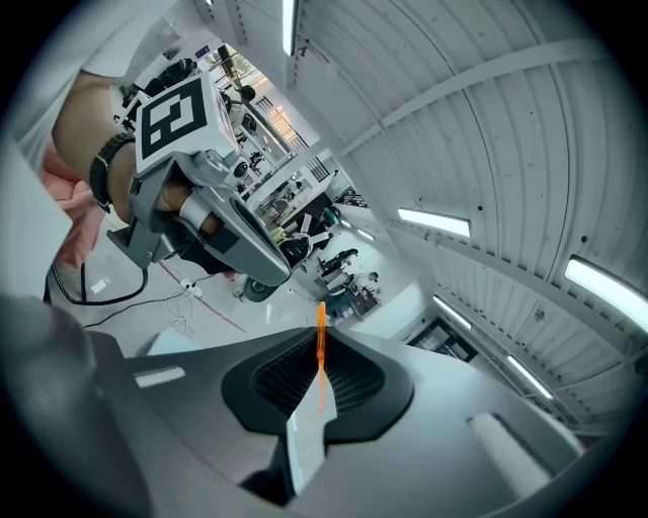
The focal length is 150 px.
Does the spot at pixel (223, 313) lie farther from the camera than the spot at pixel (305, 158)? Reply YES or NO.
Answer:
NO
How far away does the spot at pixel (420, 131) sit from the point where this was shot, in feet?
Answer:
approx. 4.1 feet
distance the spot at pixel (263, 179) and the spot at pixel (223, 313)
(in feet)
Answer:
approx. 9.0 feet
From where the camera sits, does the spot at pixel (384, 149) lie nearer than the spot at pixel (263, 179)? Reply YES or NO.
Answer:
YES
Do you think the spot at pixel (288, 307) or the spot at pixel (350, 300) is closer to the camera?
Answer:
the spot at pixel (288, 307)
